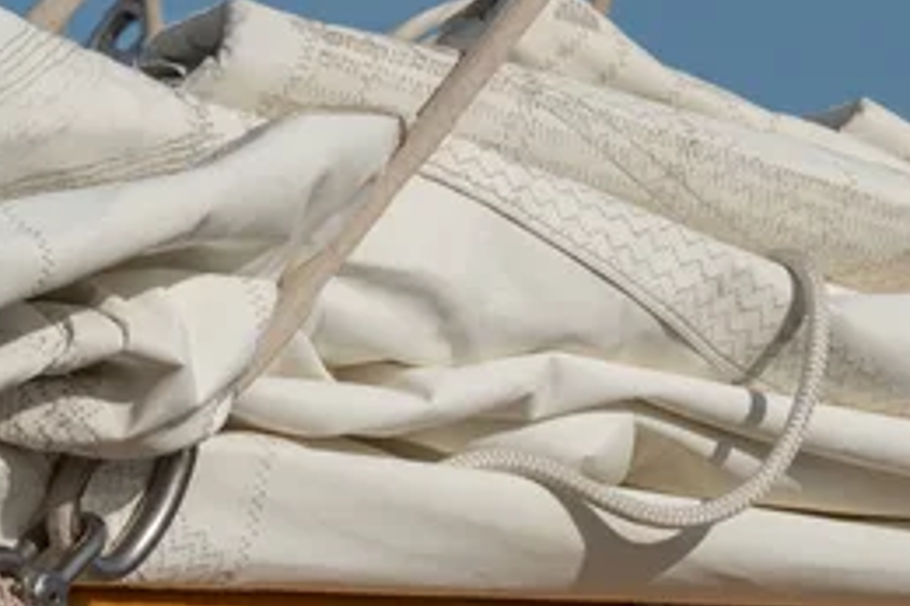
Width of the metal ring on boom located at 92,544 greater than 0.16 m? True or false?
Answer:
False
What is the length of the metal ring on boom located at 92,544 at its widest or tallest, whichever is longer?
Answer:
0.12 m
